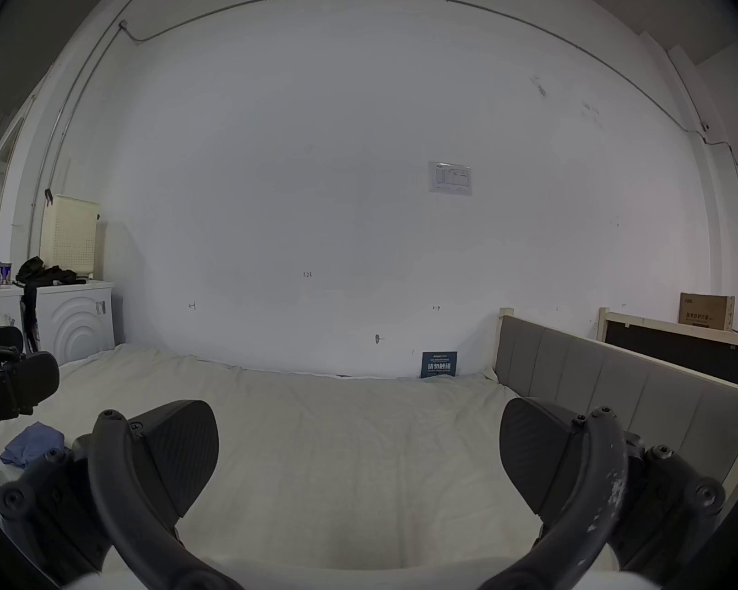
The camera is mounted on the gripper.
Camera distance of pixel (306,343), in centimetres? It's about 120.1 centimetres away.
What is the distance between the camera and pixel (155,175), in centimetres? 111.0 centimetres.
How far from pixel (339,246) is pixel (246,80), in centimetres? 120.6 centimetres
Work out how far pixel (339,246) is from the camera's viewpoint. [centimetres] That's 117.3 centimetres.
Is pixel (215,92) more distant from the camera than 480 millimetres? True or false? true
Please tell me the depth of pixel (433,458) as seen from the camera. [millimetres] Maybe 580 millimetres.
